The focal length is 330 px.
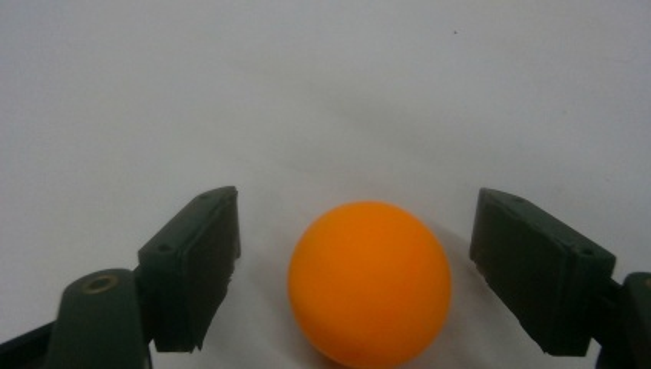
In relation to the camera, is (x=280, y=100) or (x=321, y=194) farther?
(x=280, y=100)

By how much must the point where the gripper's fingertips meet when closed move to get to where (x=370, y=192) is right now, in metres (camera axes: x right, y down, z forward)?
(0.009, -0.003, 0.014)

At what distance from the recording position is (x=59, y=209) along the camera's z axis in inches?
4.87

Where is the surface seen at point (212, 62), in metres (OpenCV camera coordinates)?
(-0.055, -0.059, 0.162)

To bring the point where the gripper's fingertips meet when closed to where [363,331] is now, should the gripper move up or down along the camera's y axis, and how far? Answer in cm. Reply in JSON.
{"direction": "down", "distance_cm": 2.6}

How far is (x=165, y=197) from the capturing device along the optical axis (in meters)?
0.126

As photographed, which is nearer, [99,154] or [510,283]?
[510,283]

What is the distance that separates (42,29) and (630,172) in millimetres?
284

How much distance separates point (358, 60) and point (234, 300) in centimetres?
12.0

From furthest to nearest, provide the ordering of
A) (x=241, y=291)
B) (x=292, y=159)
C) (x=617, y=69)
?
(x=617, y=69)
(x=292, y=159)
(x=241, y=291)

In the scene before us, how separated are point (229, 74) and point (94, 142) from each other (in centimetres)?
6.5

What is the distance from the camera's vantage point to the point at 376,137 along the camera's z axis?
13.9 cm

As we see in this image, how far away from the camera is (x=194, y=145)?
5.43 inches

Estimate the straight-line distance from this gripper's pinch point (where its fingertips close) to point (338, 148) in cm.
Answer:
3.2

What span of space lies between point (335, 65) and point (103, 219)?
0.118 meters

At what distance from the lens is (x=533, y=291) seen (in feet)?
0.232

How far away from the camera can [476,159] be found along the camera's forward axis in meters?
0.134

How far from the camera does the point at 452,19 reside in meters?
0.177

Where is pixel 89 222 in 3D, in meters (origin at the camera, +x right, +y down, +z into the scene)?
(-0.086, 0.014, 0.121)

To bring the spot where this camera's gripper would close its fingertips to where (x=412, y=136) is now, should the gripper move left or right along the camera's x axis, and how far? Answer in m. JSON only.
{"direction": "right", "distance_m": 0.028}

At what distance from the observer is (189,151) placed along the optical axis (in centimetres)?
13.7

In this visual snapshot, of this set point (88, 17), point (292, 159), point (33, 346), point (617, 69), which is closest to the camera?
point (33, 346)

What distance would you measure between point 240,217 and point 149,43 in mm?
113

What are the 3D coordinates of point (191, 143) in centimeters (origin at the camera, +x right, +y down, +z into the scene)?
(-5.5, -1.7, 13.8)

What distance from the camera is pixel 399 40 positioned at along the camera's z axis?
0.169 m

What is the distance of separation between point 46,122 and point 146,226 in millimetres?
75

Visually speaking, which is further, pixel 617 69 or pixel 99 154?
pixel 617 69
